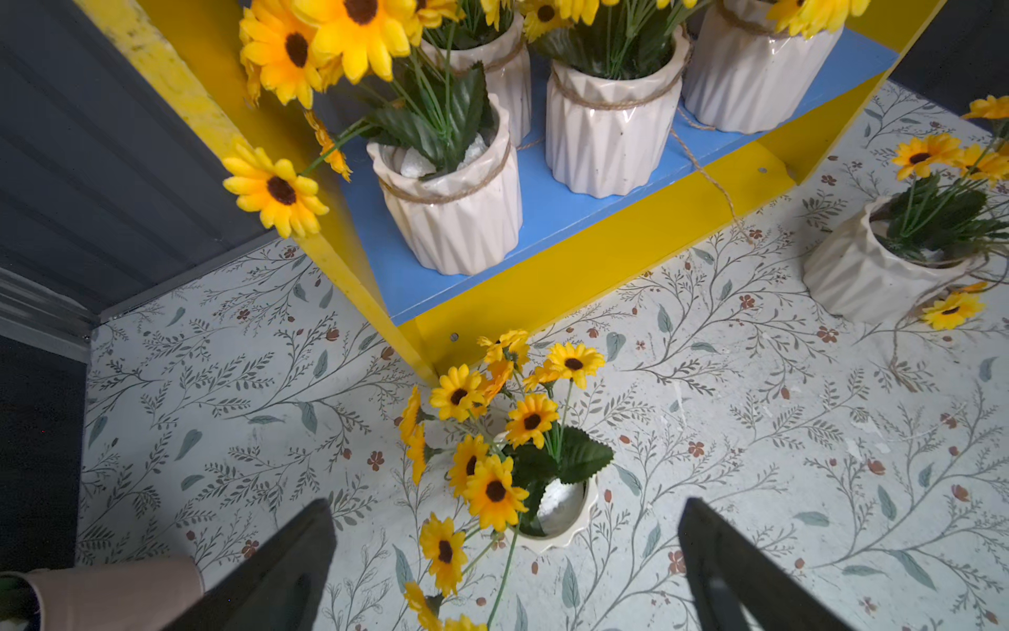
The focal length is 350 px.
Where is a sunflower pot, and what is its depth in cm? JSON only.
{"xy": [457, 213], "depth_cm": 20.4}
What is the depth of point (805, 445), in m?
0.312
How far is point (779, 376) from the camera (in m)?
0.339
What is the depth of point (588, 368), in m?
0.216
